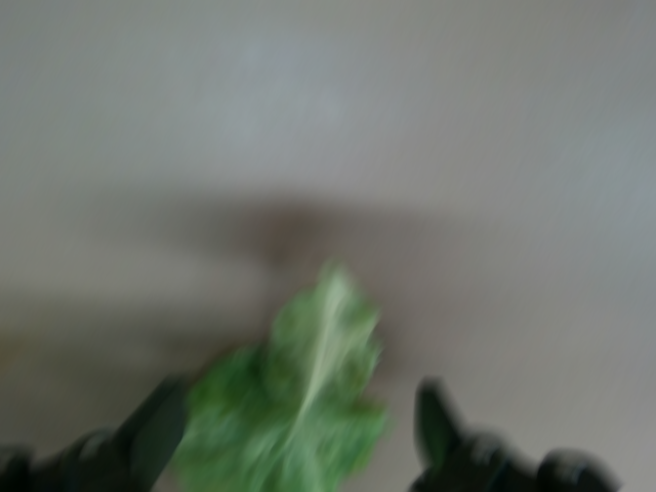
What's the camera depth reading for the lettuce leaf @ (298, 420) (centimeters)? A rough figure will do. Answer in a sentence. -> In this image, the depth of the lettuce leaf @ (298, 420) is roughly 21 cm.
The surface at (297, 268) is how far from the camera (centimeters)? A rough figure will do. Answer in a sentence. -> The range from the camera to the surface at (297, 268) is 22 cm.
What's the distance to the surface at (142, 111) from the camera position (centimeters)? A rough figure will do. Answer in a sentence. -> The distance from the camera to the surface at (142, 111) comes out to 19 cm.
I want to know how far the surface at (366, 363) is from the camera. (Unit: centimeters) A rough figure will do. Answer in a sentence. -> In camera coordinates, the surface at (366, 363) has a depth of 22 cm.
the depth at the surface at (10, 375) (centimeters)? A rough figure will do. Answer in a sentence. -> From where the picture was taken, the surface at (10, 375) is about 21 cm away.
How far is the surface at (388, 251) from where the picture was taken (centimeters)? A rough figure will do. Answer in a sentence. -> The surface at (388, 251) has a depth from the camera of 22 cm.
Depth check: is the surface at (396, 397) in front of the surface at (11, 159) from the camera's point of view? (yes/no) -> No.
